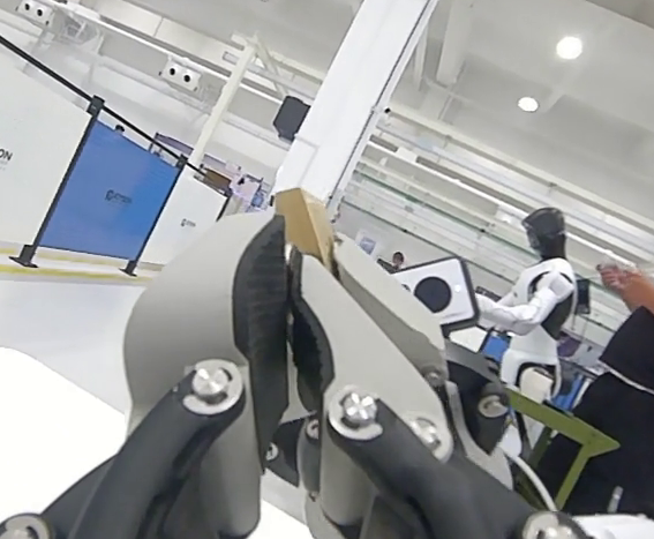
Of the key @ (307, 225) and pixel (207, 2), the one nearer the lens is the key @ (307, 225).
The distance from pixel (639, 221) to pixel (527, 125) is one hundred eighty-five centimetres.
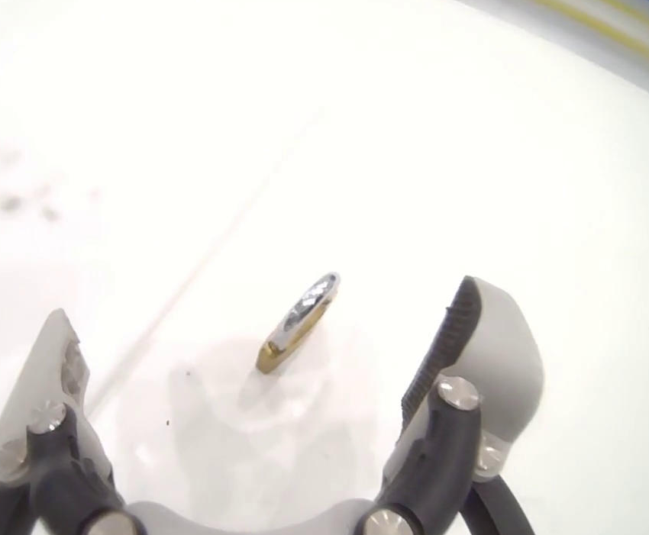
Of pixel (602, 311) and pixel (288, 296), the one nearer the lens is pixel (288, 296).
The distance from pixel (597, 11) to pixel (412, 74) is one hundred ninety-four centimetres.
